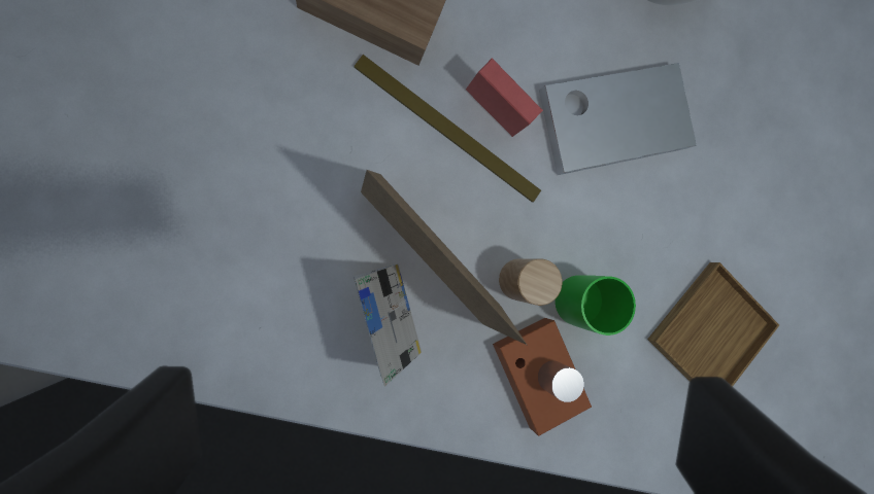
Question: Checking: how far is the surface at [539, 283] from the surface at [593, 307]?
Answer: 8 cm

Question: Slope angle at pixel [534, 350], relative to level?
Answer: 0°

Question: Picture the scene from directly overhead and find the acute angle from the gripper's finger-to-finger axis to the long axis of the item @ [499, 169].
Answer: 34°

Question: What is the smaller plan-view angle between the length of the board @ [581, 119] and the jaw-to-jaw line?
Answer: 14°

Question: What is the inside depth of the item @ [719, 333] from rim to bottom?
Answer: 1 cm

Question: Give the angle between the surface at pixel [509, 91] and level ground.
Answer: 0°

